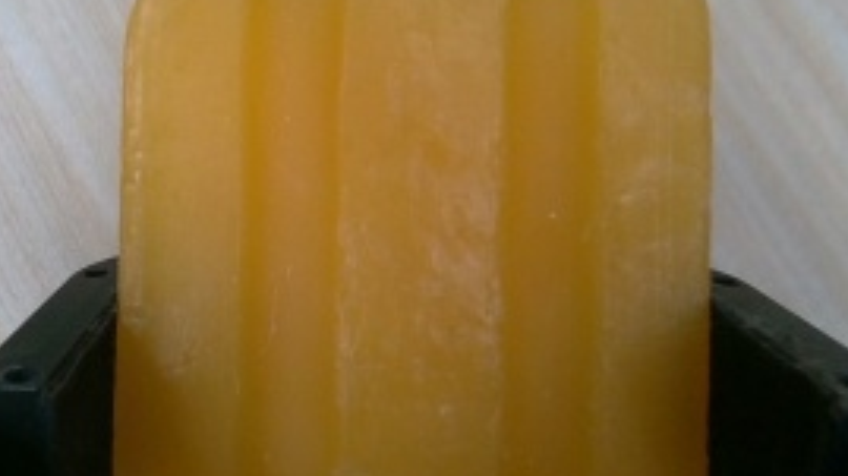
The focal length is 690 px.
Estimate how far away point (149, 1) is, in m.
0.08
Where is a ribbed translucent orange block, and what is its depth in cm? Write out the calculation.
Pixel: (417, 143)
Edges: (123, 280), (706, 286)
Apparent size = √((706 - 123)² + (286 - 280)²) = 583 px
Physical size ≈ 6.5 cm
Depth = focal length × physical size / apparent size = 690 × 6.5 / 583 = 7.7 cm
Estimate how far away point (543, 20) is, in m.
0.07
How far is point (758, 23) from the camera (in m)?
0.12
